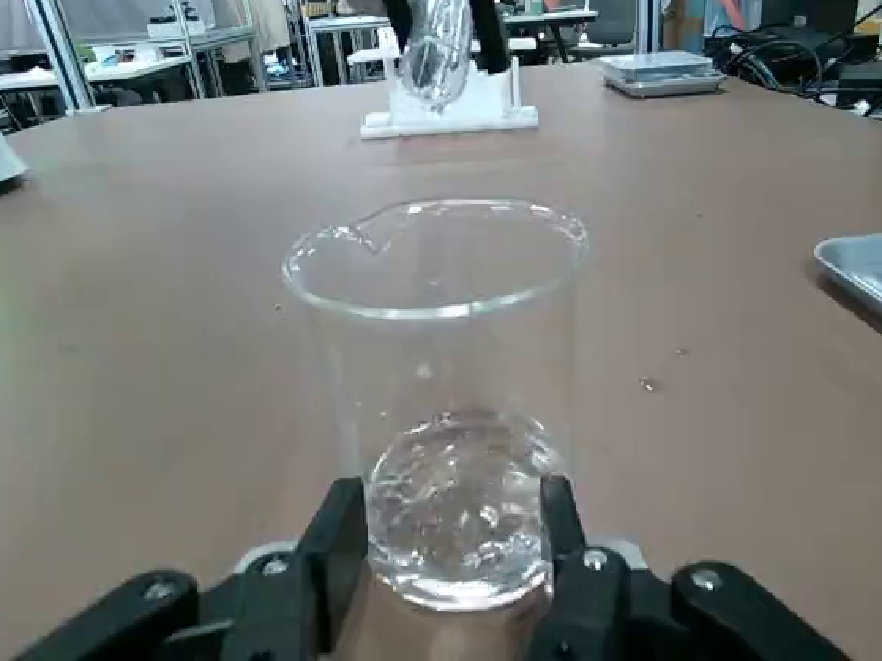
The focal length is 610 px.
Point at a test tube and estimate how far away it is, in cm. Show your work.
Pixel: (436, 54)
Edge pixels: (414, 6), (471, 20)
Apparent span = sqrt((471 - 414)^2 + (20 - 6)^2) = 59 px
Actual span ≈ 2.8 cm
Depth = focal length * actual span / apparent span = 610 * 2.8 / 59 = 28.9 cm
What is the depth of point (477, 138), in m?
0.718
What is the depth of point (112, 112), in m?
1.154
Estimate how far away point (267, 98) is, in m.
1.162
